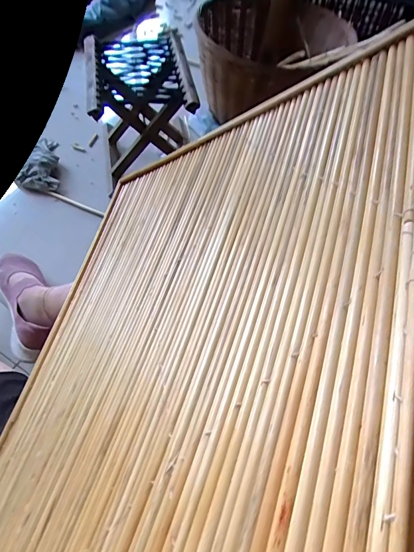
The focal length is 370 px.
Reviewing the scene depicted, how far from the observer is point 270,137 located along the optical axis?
0.361 meters

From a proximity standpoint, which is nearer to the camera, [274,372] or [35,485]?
[274,372]

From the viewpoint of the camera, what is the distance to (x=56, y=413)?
36.4 cm

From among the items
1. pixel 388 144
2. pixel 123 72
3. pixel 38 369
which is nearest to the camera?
pixel 388 144

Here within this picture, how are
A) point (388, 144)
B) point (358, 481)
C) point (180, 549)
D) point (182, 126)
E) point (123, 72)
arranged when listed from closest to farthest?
point (358, 481), point (180, 549), point (388, 144), point (123, 72), point (182, 126)

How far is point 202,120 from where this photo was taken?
1.071 m

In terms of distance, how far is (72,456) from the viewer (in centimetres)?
29.8

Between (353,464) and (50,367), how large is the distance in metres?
0.386

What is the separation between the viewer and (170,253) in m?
0.368

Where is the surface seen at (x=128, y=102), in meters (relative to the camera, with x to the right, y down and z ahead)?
(-0.196, -0.433, 0.929)

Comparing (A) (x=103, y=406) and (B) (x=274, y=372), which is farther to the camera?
(A) (x=103, y=406)

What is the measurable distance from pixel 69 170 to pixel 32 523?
0.903 meters

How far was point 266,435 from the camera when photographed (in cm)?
17.4

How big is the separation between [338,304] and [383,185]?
8.2 centimetres

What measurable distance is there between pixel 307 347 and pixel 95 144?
1.016 m

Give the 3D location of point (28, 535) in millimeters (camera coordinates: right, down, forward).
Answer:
(-134, 195, 280)

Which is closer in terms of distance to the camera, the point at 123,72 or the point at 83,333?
the point at 83,333

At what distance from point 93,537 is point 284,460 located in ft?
0.467

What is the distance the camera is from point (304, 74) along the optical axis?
0.838 meters

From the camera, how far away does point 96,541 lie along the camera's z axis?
0.219 meters

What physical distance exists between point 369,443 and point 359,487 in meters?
0.016

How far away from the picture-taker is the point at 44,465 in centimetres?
32.5

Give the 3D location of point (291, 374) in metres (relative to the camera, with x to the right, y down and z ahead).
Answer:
(0.042, 0.049, 0.186)
